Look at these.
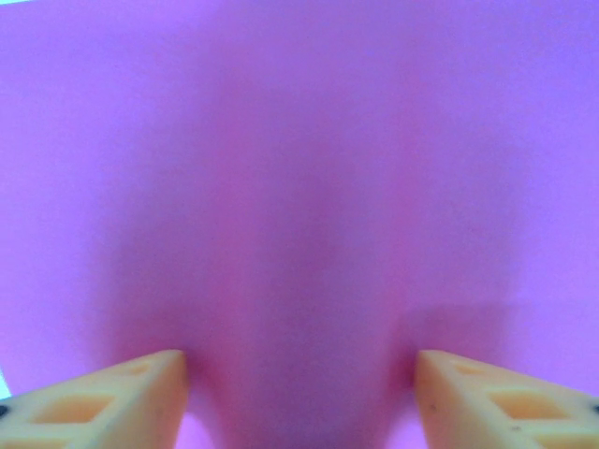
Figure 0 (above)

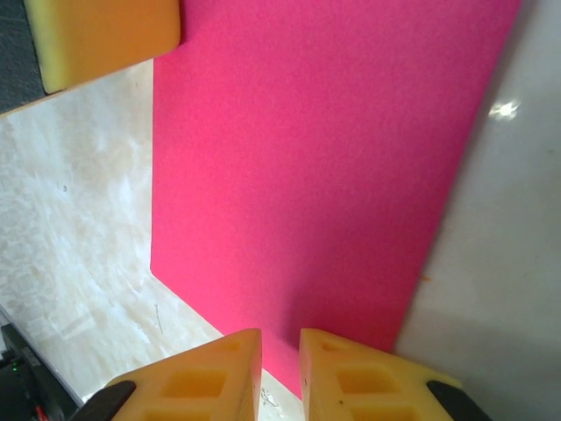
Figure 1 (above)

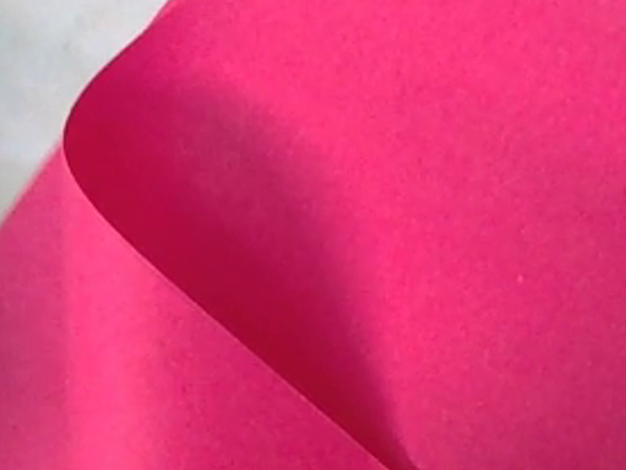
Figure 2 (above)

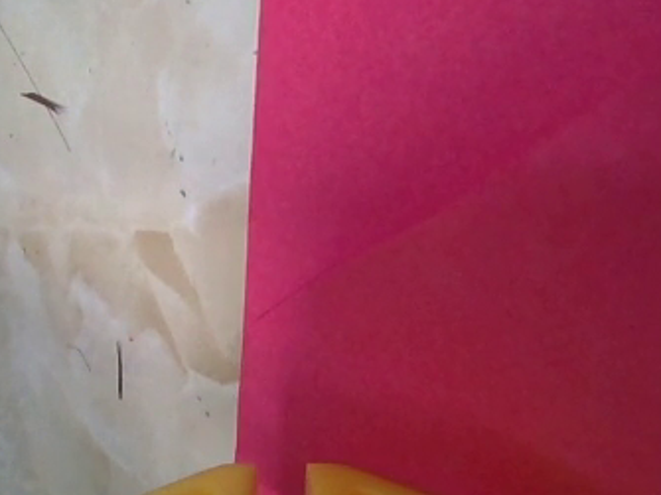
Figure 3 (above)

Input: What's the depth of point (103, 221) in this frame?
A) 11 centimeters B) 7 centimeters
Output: A) 11 centimeters
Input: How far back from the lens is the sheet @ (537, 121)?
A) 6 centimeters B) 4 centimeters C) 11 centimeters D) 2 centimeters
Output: A) 6 centimeters
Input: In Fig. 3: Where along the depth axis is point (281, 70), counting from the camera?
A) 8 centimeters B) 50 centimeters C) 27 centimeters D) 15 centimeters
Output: A) 8 centimeters
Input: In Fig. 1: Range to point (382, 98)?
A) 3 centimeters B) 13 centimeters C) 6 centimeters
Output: C) 6 centimeters
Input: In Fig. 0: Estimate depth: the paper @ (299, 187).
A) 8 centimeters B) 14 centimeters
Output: A) 8 centimeters
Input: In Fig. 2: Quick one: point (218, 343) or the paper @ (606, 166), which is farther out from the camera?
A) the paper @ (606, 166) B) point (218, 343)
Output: B) point (218, 343)
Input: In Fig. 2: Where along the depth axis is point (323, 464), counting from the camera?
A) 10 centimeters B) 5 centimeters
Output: A) 10 centimeters
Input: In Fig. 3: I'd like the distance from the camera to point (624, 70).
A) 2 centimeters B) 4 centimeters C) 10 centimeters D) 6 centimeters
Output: D) 6 centimeters
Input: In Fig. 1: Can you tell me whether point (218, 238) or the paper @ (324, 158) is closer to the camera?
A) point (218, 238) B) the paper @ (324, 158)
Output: B) the paper @ (324, 158)
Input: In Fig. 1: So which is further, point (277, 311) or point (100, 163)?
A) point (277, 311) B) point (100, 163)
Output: B) point (100, 163)
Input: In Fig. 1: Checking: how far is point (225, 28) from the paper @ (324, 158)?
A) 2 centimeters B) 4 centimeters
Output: B) 4 centimeters
